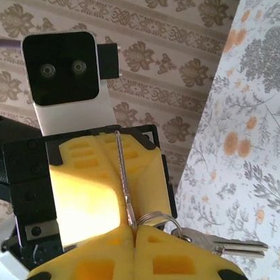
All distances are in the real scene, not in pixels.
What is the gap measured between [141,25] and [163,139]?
0.882 ft

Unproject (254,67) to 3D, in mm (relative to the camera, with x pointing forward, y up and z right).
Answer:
(436, 117, 183)

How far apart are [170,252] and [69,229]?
5.0 cm

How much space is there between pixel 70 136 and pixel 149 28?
0.506m

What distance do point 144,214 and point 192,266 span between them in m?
0.032

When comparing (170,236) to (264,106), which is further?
(264,106)

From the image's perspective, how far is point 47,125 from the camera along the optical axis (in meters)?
0.164

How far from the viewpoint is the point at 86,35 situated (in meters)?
0.153

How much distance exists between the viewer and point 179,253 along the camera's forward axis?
72 mm

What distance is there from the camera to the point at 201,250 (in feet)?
0.239

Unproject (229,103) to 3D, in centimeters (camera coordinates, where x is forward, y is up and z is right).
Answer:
(48.4, 6.5, 15.9)

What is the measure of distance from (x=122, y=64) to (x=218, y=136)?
0.270m

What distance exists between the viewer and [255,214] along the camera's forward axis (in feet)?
1.174

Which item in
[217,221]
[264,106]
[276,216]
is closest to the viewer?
[276,216]

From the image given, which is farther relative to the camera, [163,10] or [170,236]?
[163,10]

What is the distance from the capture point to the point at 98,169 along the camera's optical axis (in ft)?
0.354

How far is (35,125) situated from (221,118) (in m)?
0.405

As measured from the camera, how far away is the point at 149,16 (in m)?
0.591

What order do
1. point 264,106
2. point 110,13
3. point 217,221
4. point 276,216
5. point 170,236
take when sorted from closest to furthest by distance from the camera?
1. point 170,236
2. point 276,216
3. point 264,106
4. point 217,221
5. point 110,13

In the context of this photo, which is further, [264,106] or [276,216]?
[264,106]

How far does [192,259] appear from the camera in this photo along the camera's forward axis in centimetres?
7.0

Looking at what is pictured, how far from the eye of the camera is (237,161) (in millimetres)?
423

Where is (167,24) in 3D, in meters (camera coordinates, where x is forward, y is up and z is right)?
(0.601, 0.259, 0.062)
